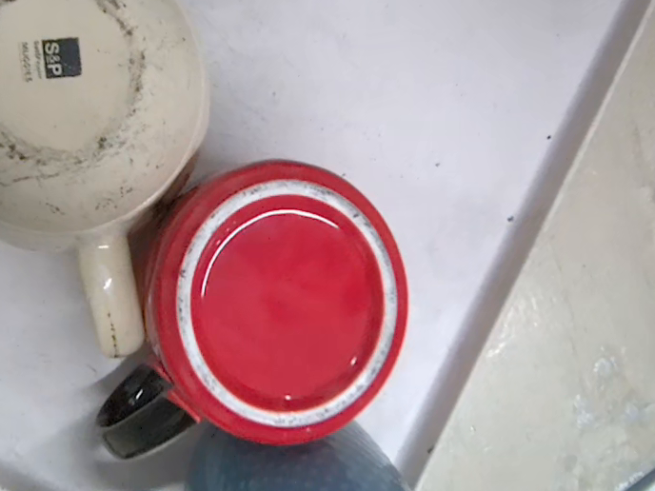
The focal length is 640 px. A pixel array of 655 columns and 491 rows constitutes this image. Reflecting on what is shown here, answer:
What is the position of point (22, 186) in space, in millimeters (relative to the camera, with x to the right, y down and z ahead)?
(-89, -16, 171)

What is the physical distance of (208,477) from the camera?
245 mm

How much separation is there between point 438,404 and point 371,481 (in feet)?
0.336

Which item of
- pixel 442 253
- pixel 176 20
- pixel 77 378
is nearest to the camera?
pixel 176 20

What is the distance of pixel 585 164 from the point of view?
1.106 feet

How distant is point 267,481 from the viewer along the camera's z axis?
0.705ft

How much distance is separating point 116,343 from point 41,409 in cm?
7.1

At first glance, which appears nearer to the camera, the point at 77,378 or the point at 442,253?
the point at 77,378

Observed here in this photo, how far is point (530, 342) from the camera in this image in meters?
0.328

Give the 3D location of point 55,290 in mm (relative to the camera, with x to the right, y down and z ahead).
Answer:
(-114, 17, 252)

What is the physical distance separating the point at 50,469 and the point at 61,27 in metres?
0.172

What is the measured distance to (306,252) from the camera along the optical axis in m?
0.201

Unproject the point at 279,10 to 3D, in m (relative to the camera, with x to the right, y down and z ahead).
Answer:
(-0.024, -0.100, 0.282)

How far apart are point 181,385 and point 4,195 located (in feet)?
0.246

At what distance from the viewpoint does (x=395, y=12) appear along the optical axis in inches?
11.81

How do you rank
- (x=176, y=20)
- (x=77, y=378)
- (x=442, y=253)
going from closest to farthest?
1. (x=176, y=20)
2. (x=77, y=378)
3. (x=442, y=253)

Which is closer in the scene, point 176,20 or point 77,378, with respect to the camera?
point 176,20

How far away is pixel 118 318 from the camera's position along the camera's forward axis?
204mm

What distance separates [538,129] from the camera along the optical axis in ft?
1.068

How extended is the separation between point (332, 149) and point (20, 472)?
0.184m

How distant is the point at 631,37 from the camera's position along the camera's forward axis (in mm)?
328

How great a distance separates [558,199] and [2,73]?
0.246 metres
